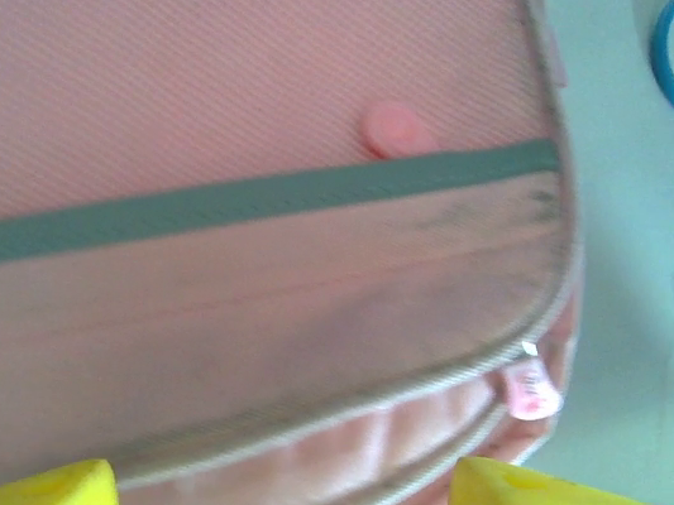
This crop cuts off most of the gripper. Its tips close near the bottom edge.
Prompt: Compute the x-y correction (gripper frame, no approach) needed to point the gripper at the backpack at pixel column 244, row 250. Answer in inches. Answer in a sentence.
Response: The alignment correction needed for the backpack at pixel column 244, row 250 in the tool frame is 0.4 inches left and 1.3 inches up.

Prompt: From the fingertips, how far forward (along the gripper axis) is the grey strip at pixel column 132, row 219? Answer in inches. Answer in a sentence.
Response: For the fingertips to be even with the grey strip at pixel column 132, row 219, the arm must advance 1.4 inches.

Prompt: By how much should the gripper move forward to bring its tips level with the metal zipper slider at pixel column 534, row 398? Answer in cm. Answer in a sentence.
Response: The forward offset of the metal zipper slider at pixel column 534, row 398 from the gripper's fingertips along the approach axis is 4.7 centimetres.

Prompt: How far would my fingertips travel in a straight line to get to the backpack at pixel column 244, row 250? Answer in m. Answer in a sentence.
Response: Right now, the backpack at pixel column 244, row 250 is 0.050 metres from the gripper tips.

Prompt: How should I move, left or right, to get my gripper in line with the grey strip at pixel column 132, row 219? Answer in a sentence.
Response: Measured against the claw, the grey strip at pixel column 132, row 219 lies left.

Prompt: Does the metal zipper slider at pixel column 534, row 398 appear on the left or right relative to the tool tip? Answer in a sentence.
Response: The metal zipper slider at pixel column 534, row 398 lies to the gripper's right.

